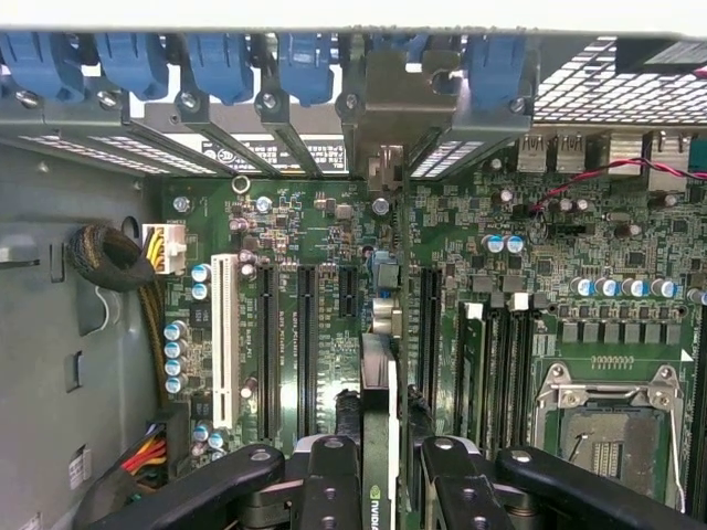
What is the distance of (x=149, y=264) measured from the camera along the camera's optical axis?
0.600 ft

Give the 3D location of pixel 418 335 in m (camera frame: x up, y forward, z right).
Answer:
(-0.033, 0.219, 0.033)

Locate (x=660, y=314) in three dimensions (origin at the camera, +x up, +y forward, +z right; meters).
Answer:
(-0.022, 0.219, 0.156)

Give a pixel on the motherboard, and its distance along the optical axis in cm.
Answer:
(322, 220), 21.7 cm

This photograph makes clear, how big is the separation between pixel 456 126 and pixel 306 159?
2.87 inches

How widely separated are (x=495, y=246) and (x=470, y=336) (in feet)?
0.153

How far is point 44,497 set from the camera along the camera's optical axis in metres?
0.151

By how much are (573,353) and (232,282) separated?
176 millimetres

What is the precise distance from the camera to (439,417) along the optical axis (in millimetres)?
223

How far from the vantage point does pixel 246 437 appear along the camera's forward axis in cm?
22.6

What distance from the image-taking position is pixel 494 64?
9.4 centimetres

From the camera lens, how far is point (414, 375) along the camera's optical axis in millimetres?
221

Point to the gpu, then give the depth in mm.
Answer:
(379, 409), 127 mm

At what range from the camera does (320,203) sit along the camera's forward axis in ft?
0.710

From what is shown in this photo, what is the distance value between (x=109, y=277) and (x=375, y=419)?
0.110 meters

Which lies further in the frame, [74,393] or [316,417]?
[316,417]

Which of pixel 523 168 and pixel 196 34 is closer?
pixel 196 34

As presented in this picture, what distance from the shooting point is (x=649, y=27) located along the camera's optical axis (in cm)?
6.5

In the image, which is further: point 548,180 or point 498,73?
point 548,180
